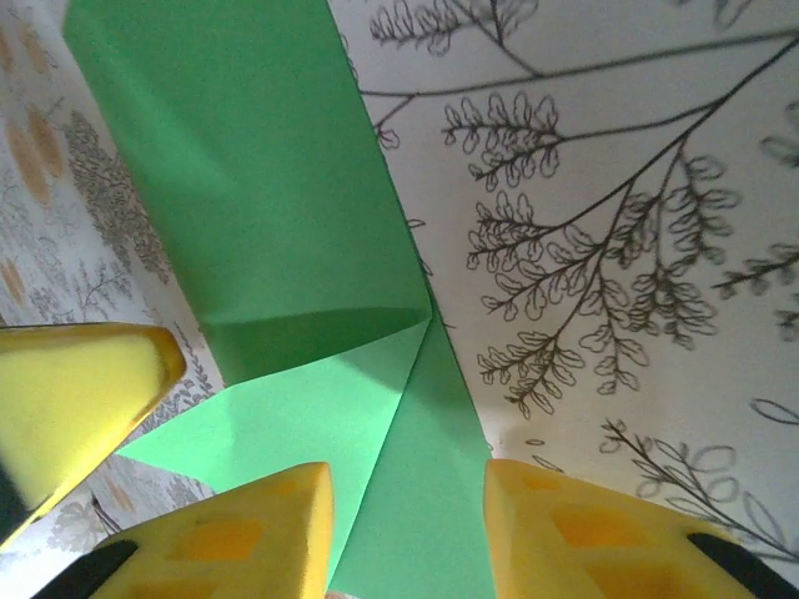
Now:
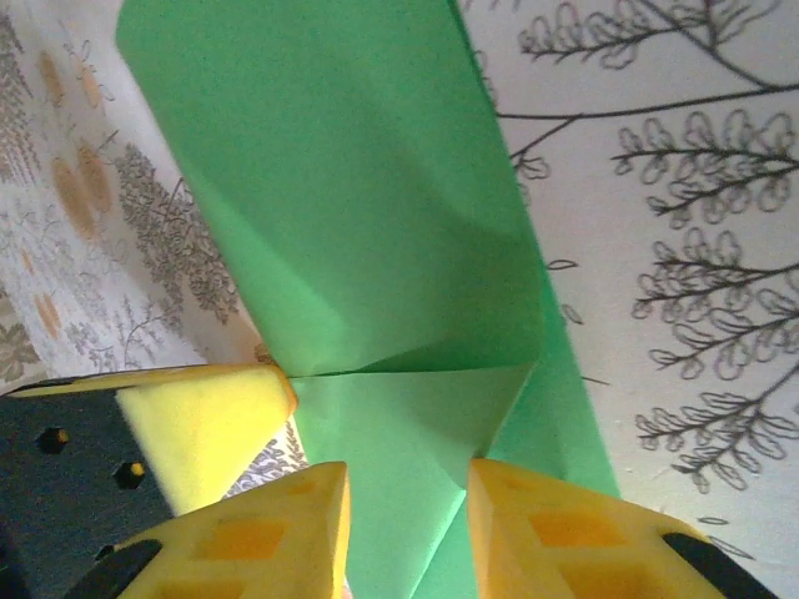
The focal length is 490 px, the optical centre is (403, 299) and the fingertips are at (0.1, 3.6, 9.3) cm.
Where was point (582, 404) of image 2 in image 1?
[447, 349]
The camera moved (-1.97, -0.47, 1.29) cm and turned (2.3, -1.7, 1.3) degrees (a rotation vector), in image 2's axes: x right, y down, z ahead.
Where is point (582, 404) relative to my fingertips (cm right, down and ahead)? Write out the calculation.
In image 1: (447, 349)
Lens distortion: small
Without the rotation = (447, 349) rotated by (-2.3, 1.7, -1.3) degrees = (463, 368)
Parallax in x = 463 − 582 = -119 px
Pixels from centre = 463 − 403 = 60 px
Depth = (focal length × move right − pixels from centre × move ahead) / parallax = (490 × (-1.97) − 60 × 1.29) / (-119) = (-965.3 − 77.4) / (-119) = -1042.7 / (-119) = 8.8 cm
Right of the camera = (x − centre x) × depth / focal length = (582 − 403) × 8.8 / 490 = 3.2 cm
Down from the camera = (y − centre y) × depth / focal length = (404 − 299) × 8.8 / 490 = 1.9 cm
Offset = (right, down, depth) − fingertips = (3.2, 1.9, 8.8) − (0.1, 3.6, 9.3) = (3.1, -1.7, -0.5) cm
Between the fingers? maybe
